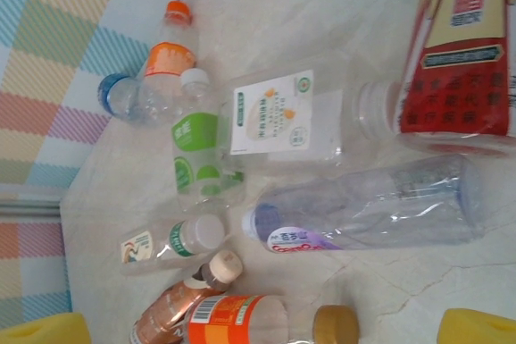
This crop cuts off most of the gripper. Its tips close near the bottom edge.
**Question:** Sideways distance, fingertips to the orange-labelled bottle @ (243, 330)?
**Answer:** 1.3 cm left.

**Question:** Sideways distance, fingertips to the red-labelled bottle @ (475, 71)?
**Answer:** 10.6 cm right.

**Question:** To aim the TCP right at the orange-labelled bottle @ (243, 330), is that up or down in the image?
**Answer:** Down.

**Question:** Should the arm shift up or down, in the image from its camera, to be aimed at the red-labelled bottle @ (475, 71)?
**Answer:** Up.

